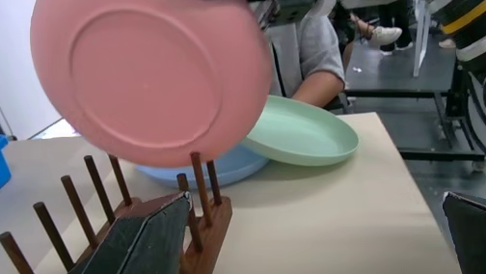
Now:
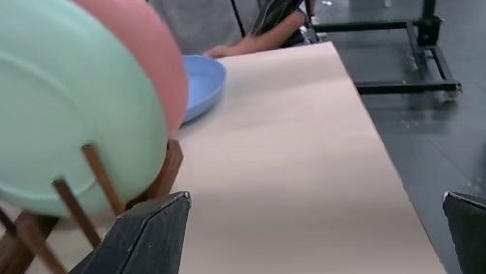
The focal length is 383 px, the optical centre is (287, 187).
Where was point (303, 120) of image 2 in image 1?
[349, 186]
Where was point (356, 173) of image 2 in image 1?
[405, 243]
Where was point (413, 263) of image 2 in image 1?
out of view
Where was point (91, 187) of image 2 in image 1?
hidden
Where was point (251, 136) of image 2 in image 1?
[299, 198]
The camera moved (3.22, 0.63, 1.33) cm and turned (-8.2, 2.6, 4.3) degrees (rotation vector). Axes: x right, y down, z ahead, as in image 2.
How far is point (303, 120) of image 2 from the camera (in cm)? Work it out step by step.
In image 1: (349, 186)
Lens distortion: small
Corrected for the turn = (349, 186) rotated by (8.2, -2.6, -4.3) degrees = (330, 127)
Shift in x = 330 - 303 = 27 px
Pixels from centre = 330 - 287 = 43 px
Depth = (focal length * move right - pixels from centre * move ahead) / shift = (383 * 3.22 - 43 * 1.33) / 27 = (1233.26 - 57.19) / 27 = 1176.07 / 27 = 43.6 cm
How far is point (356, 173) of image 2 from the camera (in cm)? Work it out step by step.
In image 1: (405, 243)
Lens distortion: small
Corrected for the turn = (405, 243) rotated by (8.2, -2.6, -4.3) degrees = (387, 179)
Shift in x = 387 - 356 = 31 px
Pixels from centre = 387 - 287 = 100 px
Depth = (focal length * move right - pixels from centre * move ahead) / shift = (383 * 3.22 - 100 * 1.33) / 31 = (1233.26 - 133) / 31 = 1100.26 / 31 = 35.5 cm
